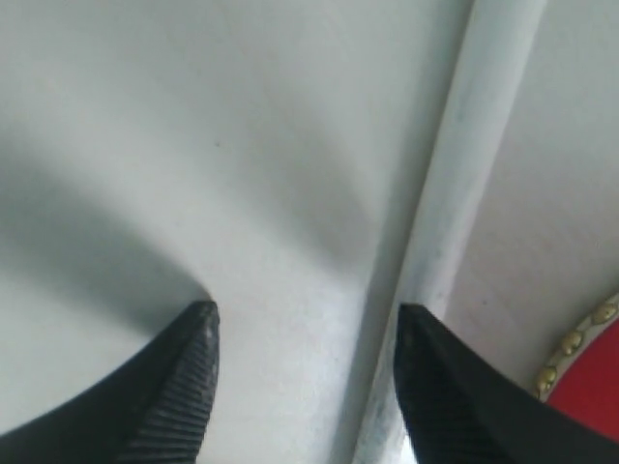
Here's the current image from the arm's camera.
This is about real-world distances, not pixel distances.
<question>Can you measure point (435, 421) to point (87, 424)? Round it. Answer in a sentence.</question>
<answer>Going straight from point (435, 421) to point (87, 424) covers 6 cm.</answer>
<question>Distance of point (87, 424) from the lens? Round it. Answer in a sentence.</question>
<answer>In camera coordinates, point (87, 424) has a depth of 7 cm.</answer>
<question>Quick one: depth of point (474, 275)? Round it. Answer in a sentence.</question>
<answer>The distance between the camera and point (474, 275) comes out to 14 cm.</answer>
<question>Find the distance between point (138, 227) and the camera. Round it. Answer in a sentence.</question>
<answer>The camera is separated from point (138, 227) by 11 cm.</answer>
